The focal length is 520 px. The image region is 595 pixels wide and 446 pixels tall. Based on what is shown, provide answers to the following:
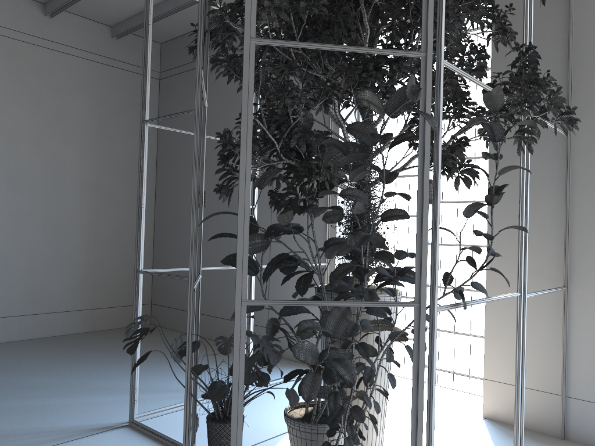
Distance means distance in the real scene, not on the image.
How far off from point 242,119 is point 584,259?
9.58 feet

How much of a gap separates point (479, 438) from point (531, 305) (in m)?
1.08

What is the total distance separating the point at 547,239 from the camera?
12.9ft

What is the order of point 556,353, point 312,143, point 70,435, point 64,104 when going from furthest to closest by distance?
1. point 64,104
2. point 556,353
3. point 70,435
4. point 312,143

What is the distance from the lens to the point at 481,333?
15.8 feet

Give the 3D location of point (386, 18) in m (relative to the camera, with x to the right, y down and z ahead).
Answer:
(0.50, -1.16, 2.91)

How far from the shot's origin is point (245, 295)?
7.02ft

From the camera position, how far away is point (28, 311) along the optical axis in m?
6.55

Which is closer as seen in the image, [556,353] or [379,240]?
[379,240]

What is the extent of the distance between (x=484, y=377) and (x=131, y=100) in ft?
19.9

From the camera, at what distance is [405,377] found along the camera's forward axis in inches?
209

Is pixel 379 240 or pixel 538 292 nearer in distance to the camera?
pixel 379 240

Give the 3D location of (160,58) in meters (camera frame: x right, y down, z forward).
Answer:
(-2.12, -2.53, 7.95)

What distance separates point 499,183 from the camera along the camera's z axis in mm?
4194

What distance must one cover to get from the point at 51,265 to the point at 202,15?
17.4 ft

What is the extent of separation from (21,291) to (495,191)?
6050mm

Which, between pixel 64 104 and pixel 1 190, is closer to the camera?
pixel 1 190

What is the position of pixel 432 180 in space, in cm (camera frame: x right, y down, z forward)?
(59, -19, 227)

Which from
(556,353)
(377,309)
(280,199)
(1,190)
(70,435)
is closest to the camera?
(377,309)

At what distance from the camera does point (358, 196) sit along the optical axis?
2252 millimetres

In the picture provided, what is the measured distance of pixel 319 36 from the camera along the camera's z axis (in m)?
2.74

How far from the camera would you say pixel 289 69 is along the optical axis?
276cm

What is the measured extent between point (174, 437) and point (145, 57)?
109 inches
